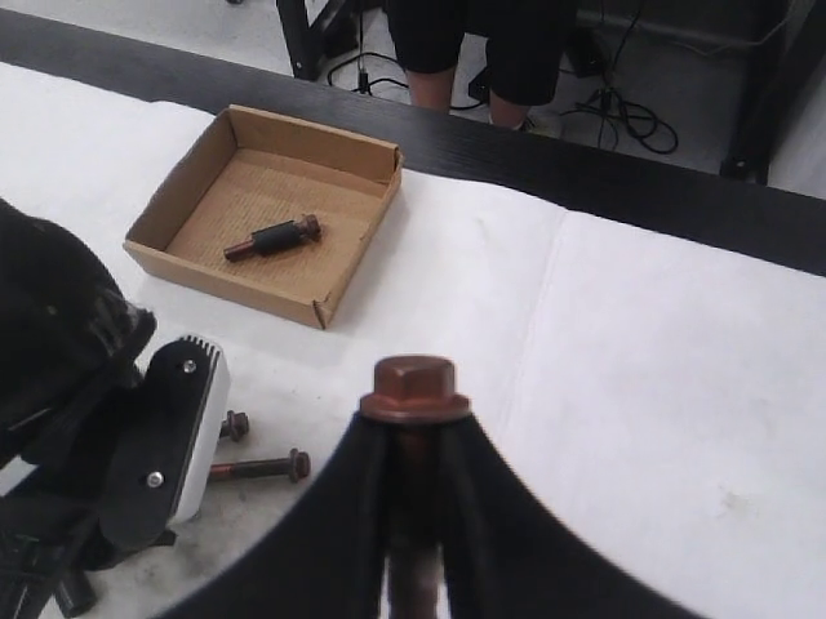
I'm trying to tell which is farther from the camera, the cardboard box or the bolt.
cardboard box
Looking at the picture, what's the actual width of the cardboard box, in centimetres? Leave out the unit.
16.5
